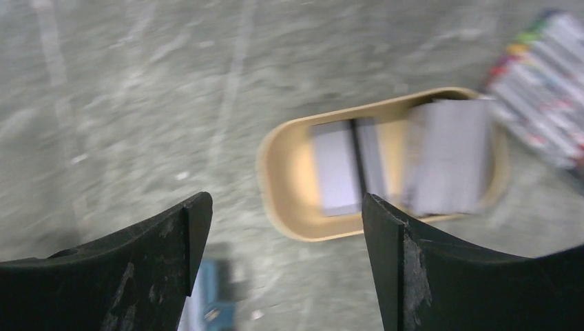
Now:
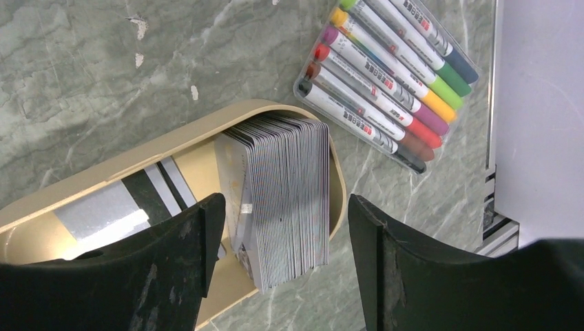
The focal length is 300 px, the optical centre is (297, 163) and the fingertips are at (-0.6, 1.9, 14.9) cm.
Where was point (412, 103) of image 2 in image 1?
out of view
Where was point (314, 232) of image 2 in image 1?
[465, 182]
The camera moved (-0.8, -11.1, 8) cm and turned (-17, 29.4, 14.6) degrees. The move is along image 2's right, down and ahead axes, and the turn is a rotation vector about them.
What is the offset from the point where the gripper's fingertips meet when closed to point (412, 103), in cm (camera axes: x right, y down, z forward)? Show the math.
In image 1: out of view, so can't triangulate
Depth ≈ 22.8 cm
Right of the camera = (x − centre x) × depth / focal length = (412 − 297) × 22.8 / 300 = 8.7 cm
Down from the camera = (y − centre y) × depth / focal length = (103 − 163) × 22.8 / 300 = -4.6 cm
Offset = (right, down, depth) − fingertips = (8.7, -4.6, 22.8) − (-0.6, 1.9, 14.9) = (9.3, -6.5, 7.9) cm
Between the fingers? no
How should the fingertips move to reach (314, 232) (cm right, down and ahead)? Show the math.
In image 1: (465, 182)
Lens distortion: small
Corrected for the turn = (465, 182) rotated by (17, -29.4, -14.6) degrees = (288, 73)
Parallax in y = 73 − 232 = -159 px
Pixels from centre = 73 − 163 = -90 px
Depth = (focal length × move down − pixels from centre × move ahead) / parallax = (300 × (-11.1) − (-90) × 8) / (-159) = (-3330 − (-720)) / (-159) = -2610 / (-159) = 16.4 cm
Right of the camera = (x − centre x) × depth / focal length = (314 − 297) × 16.4 / 300 = 0.9 cm
Down from the camera = (y − centre y) × depth / focal length = (232 − 163) × 16.4 / 300 = 3.8 cm
Offset = (right, down, depth) − fingertips = (0.9, 3.8, 16.4) − (-0.6, 1.9, 14.9) = (1.5, 1.9, 1.5) cm
Between the fingers? no
